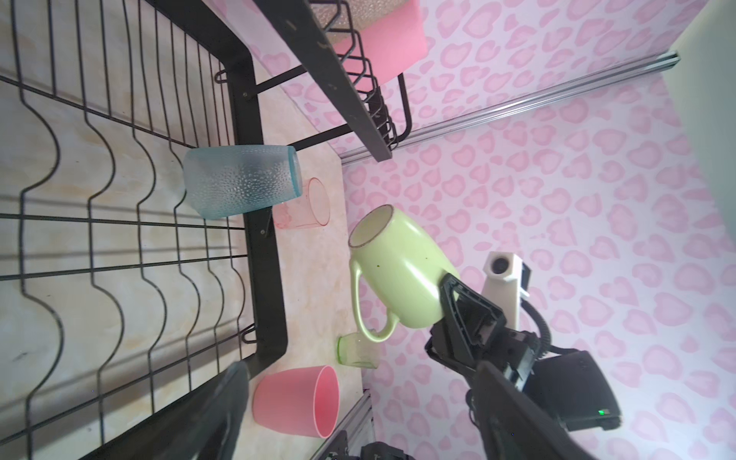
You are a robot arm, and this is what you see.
How much approach distance remains between the fingertips and the orange cup @ (307,203)?
~13.3 in
What's the along-axis gap between the gripper tips and the teal cup @ (239,181)?
~8.4 in
What left-right and up-down translation of the end effector aligns it with the teal cup @ (239,181), leaving depth alone?
Left: 5.0 in / up: 0.2 in
Would you say the orange cup @ (307,203) is left or right of the gripper?
Left
